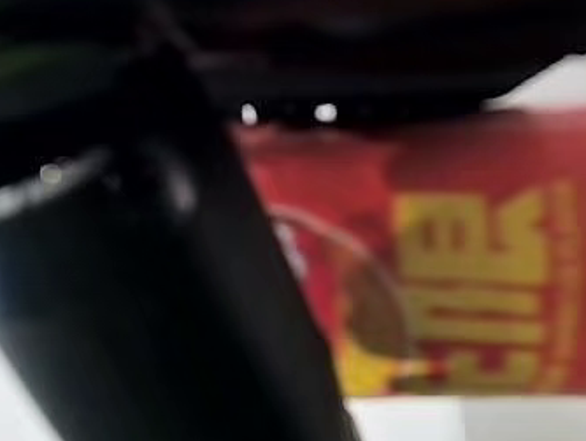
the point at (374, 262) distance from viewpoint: 8 cm
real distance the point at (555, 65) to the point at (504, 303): 3 cm
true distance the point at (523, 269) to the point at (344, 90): 4 cm
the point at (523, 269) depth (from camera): 7 cm
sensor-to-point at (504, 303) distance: 7 cm
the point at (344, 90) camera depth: 7 cm
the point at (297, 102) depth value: 8 cm
